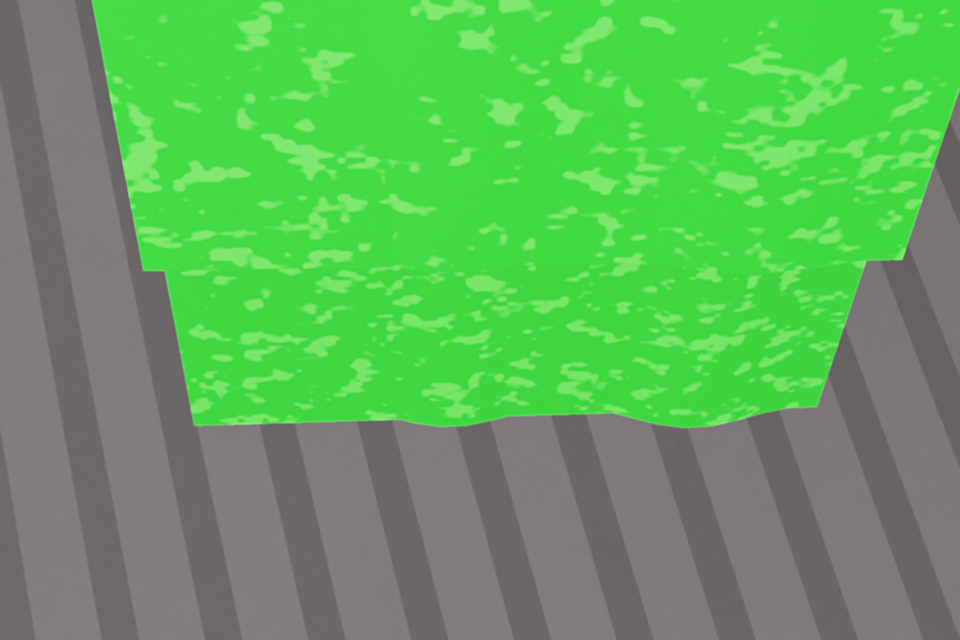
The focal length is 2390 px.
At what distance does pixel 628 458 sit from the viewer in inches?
31.58

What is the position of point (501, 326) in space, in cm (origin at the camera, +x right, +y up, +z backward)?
(0.5, -0.2, -58.0)

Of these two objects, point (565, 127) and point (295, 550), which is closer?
point (565, 127)

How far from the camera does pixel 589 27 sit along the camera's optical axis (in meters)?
0.44

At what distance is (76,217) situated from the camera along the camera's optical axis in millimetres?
844

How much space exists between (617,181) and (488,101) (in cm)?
4.1

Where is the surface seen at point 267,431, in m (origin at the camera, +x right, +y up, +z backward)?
(-0.072, -0.038, -0.804)

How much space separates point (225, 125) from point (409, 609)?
33.6cm

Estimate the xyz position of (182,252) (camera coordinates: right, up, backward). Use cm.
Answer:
(-6.3, 1.4, -50.5)

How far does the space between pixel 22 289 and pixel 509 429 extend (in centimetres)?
17.7

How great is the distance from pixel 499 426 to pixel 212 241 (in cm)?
31.7

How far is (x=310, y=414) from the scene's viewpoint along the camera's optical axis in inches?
24.37

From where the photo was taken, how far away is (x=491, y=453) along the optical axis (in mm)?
802

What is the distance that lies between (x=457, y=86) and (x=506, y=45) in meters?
0.01

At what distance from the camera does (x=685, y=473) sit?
800 mm

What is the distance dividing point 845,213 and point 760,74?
0.183ft

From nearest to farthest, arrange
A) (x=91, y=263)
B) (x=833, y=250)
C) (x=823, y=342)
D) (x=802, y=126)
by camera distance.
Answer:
(x=802, y=126)
(x=833, y=250)
(x=823, y=342)
(x=91, y=263)

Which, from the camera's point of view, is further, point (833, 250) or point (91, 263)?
point (91, 263)

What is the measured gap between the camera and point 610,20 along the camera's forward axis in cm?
44.0

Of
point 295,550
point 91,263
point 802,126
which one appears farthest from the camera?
point 91,263

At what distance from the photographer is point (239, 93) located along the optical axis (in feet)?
1.50

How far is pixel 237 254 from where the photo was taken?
50.6 centimetres
